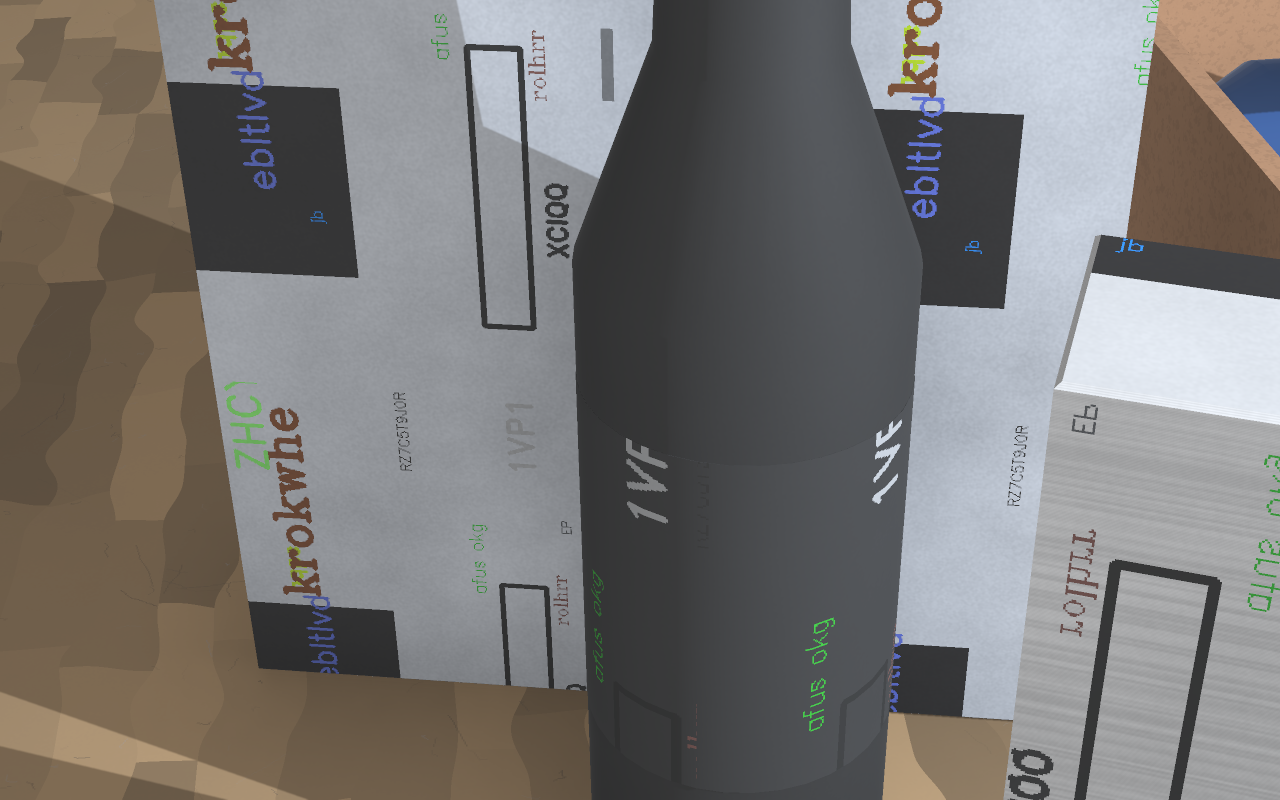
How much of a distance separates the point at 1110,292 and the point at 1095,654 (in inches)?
1.78

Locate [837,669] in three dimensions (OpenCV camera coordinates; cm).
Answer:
(3.6, 4.9, 36.4)

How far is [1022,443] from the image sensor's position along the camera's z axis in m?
0.405

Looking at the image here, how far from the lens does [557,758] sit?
0.439 metres

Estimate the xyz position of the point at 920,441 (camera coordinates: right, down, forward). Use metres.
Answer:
(0.057, 0.008, 0.408)

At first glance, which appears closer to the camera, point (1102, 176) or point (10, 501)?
point (1102, 176)

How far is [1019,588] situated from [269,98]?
185mm

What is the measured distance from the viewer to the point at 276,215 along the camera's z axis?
396mm

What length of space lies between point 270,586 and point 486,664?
52mm

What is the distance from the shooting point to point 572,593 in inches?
17.35

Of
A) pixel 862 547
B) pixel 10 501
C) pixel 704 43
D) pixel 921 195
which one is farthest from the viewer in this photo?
pixel 10 501

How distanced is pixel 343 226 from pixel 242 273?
0.025m

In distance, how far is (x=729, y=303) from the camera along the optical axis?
0.318 meters

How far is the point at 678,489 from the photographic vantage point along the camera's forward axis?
1.111ft

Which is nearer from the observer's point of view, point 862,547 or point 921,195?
point 862,547

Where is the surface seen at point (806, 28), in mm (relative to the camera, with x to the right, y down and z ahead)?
(25, -57, 307)

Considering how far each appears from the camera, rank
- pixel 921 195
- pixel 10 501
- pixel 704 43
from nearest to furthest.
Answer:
1. pixel 704 43
2. pixel 921 195
3. pixel 10 501

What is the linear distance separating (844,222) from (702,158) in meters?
0.025

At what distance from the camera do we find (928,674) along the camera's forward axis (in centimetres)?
44.2

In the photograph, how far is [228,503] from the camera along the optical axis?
518 millimetres

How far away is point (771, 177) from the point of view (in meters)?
0.313
